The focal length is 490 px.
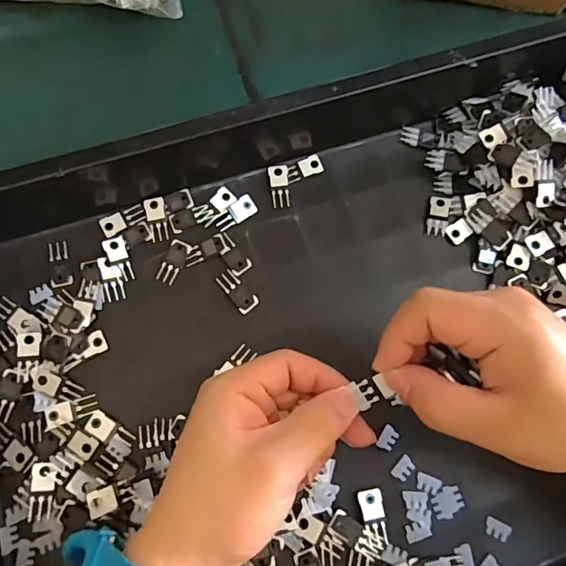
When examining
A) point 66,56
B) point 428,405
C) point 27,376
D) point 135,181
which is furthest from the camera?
point 66,56

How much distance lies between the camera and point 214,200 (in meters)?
0.379

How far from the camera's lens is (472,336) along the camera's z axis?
22.3 cm

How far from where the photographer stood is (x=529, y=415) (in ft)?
0.719

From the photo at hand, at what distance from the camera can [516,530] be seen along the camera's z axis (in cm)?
34.0

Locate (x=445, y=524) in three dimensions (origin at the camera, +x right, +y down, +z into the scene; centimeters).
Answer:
(10.7, 16.0, 33.8)

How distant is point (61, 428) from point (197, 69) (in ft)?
1.027

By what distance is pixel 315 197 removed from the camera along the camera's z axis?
389mm

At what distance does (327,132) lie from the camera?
1.317ft

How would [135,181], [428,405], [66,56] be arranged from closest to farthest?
1. [428,405]
2. [135,181]
3. [66,56]

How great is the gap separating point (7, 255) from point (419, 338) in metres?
0.305

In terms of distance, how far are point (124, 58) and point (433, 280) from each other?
0.331 metres

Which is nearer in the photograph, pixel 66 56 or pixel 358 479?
pixel 358 479

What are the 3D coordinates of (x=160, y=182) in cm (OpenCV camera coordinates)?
(-9.7, -8.0, 37.9)

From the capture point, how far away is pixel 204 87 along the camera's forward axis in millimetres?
419

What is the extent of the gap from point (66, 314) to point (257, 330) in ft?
0.453

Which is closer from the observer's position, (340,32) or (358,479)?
(358,479)

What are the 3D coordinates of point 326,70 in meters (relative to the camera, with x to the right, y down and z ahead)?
(0.038, -0.183, 0.411)

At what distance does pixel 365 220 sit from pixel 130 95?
0.233m

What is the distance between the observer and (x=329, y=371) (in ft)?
0.876

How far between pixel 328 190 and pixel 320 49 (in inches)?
5.25

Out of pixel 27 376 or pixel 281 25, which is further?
pixel 281 25

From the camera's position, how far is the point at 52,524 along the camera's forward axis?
320 millimetres
